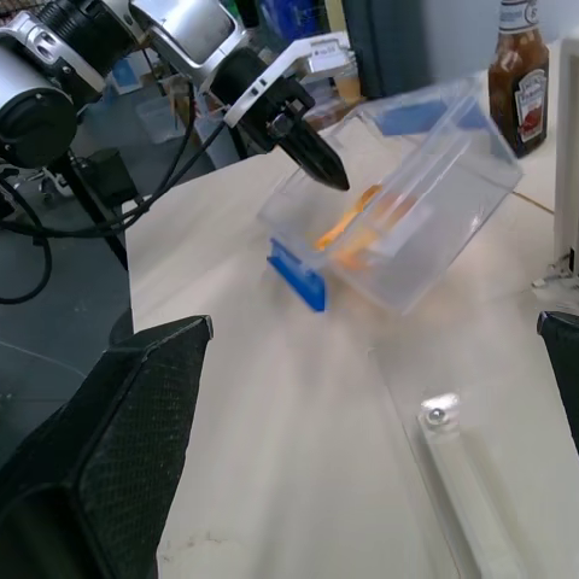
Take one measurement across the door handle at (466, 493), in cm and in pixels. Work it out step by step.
Physical span ≈ 2.0 cm
Edge pixels: (449, 500), (484, 486)
Apparent span = √((484 − 449)² + (500 − 486)²) = 38 px
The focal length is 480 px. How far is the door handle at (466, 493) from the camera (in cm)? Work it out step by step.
Distance = focal length × physical span / apparent span = 480 × 2.0 / 38 = 25.3 cm
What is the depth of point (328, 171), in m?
0.39
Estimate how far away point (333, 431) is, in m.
0.31
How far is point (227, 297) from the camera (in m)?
0.45
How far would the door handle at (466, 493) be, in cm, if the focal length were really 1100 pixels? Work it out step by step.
Distance = focal length × physical span / apparent span = 1100 × 2.0 / 38 = 57.9 cm
